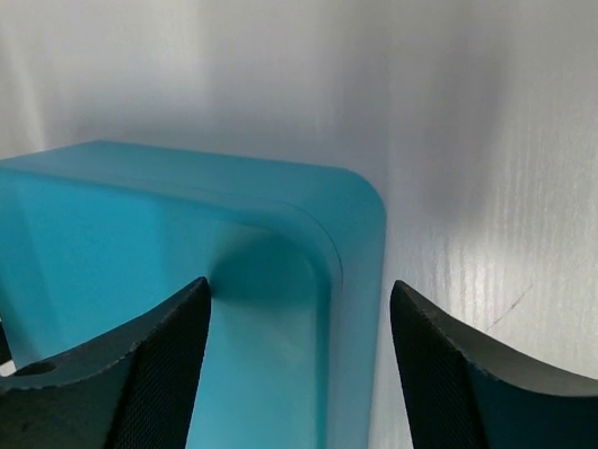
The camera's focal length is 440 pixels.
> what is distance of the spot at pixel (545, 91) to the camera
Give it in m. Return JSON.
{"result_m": 0.145}
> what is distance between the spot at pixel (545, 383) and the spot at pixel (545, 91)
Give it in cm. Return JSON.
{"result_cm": 11.5}
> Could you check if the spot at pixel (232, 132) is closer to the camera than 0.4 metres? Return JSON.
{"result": true}
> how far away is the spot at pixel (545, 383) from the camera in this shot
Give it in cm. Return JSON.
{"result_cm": 6.4}
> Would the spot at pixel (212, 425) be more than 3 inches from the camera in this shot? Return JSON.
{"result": true}
